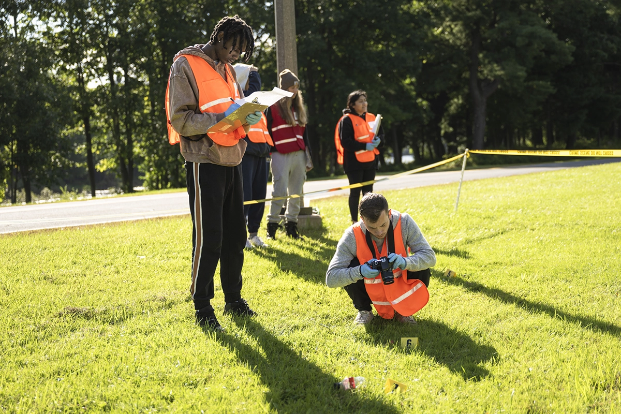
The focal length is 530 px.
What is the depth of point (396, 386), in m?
3.10
